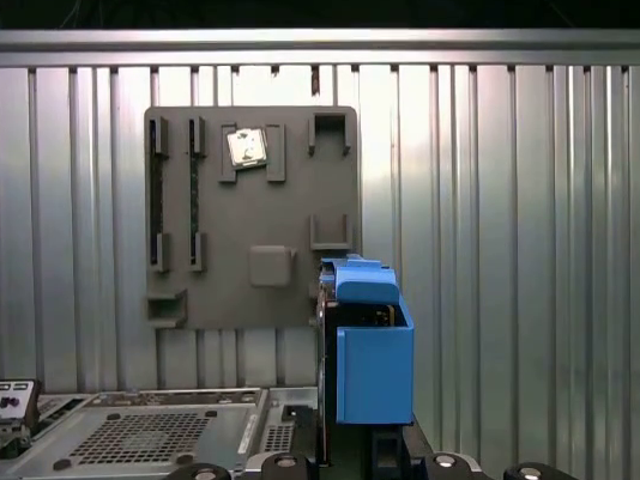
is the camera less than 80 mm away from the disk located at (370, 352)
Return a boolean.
False
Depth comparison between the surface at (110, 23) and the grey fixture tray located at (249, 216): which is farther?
The surface at (110, 23)
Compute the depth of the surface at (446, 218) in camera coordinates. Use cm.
47.1 cm
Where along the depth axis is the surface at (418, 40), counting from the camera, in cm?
46.9 cm
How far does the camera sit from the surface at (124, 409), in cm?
41.0 cm
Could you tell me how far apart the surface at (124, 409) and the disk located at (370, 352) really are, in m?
0.363 m
